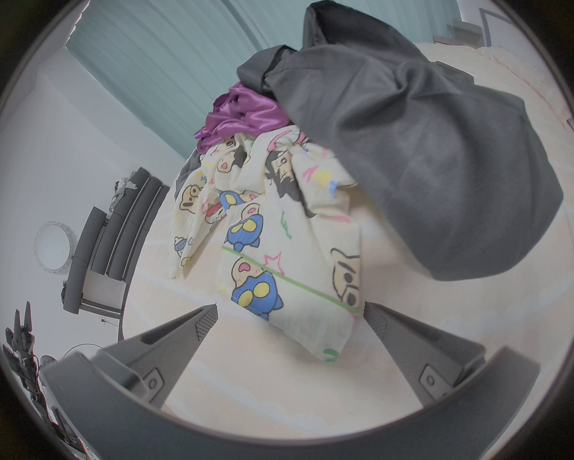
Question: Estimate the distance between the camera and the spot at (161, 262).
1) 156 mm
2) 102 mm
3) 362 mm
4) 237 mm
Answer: 4

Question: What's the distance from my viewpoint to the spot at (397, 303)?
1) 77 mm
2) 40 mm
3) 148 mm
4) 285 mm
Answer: 1

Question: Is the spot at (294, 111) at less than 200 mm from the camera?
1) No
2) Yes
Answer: 2

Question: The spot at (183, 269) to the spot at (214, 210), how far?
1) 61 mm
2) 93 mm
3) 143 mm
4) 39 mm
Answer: 2

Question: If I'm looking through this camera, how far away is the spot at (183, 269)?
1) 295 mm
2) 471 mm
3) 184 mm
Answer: 3

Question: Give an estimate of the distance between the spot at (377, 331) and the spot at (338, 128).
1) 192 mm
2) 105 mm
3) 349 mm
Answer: 2

